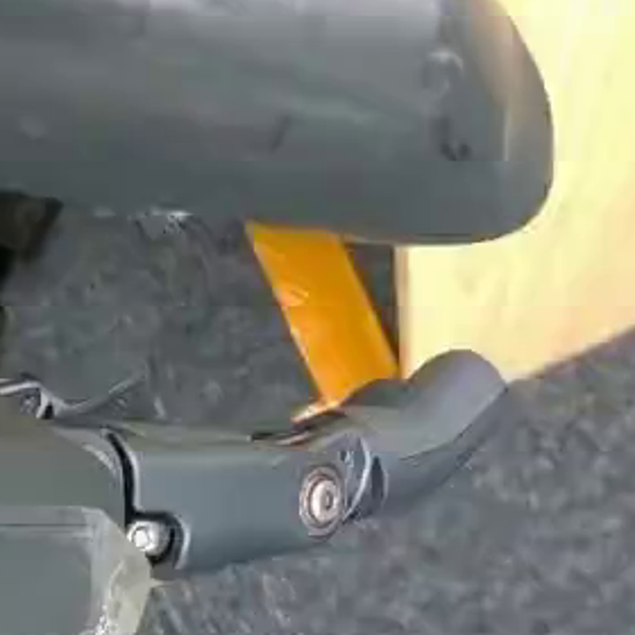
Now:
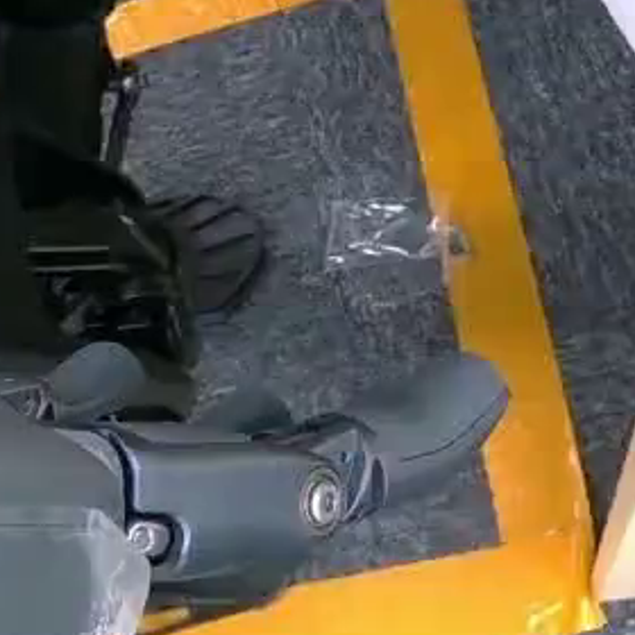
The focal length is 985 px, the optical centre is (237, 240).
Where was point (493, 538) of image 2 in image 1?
[311, 397]
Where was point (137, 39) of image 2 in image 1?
out of view
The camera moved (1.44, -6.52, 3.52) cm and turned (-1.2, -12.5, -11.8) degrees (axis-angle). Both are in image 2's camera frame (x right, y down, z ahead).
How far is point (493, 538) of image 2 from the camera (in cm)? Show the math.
Same point in image 1: (311, 397)
Lens distortion: small
Without the rotation = (311, 397) rotated by (1.2, 12.5, 11.8) degrees = (499, 416)
Parallax in y = 416 - 538 = -122 px
Pixels from centre = 416 - 240 = 176 px
Depth = (focal length · move down - pixels from centre · move ahead) / parallax = (985 · (-6.52) - 176 · 3.52) / (-122) = (-6422.2 - 619.52) / (-122) = -7041.72 / (-122) = 57.7 cm
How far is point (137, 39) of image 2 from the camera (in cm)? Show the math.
Same point in image 1: out of view, so can't triangulate
Depth ≈ 75.9 cm
